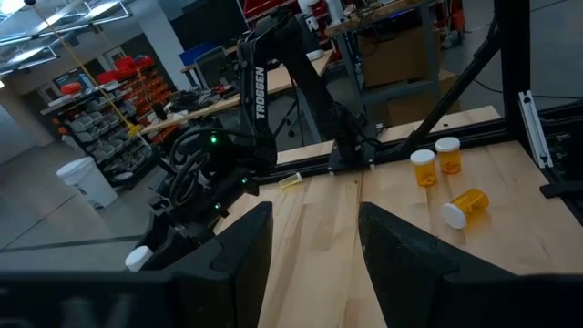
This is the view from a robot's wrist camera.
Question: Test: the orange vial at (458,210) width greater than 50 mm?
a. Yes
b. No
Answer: b

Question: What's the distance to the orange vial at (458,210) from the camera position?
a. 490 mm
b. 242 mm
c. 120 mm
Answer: a

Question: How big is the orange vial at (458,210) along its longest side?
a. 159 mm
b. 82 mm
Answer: b

